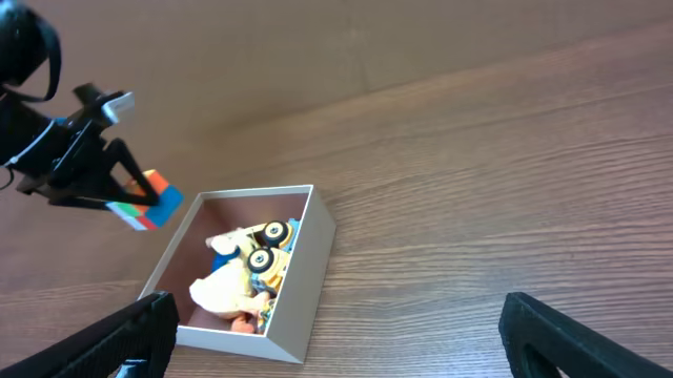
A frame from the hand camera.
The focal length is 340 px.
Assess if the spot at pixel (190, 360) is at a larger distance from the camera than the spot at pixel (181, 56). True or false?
False.

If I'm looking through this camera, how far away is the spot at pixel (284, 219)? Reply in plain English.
Estimated at 503 mm.

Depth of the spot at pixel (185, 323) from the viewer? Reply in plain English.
Roughly 461 mm.

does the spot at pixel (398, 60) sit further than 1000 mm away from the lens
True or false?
False.

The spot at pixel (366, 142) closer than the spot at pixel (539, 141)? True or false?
False.

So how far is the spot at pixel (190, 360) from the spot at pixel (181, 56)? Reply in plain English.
Close to 544 mm.

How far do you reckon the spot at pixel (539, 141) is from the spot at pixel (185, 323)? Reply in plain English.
It comes to 550 mm.

